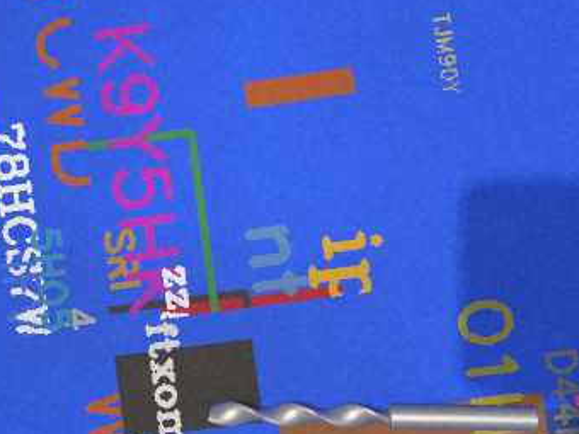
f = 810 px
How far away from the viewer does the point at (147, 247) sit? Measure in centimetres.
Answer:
~17.4 cm
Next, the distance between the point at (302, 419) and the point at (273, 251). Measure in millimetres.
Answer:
~36 mm
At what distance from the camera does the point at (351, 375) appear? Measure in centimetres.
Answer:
~17.1 cm
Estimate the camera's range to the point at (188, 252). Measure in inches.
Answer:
~6.8 in
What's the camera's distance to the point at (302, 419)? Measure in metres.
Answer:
~0.168 m
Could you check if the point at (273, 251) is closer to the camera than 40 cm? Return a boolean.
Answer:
true
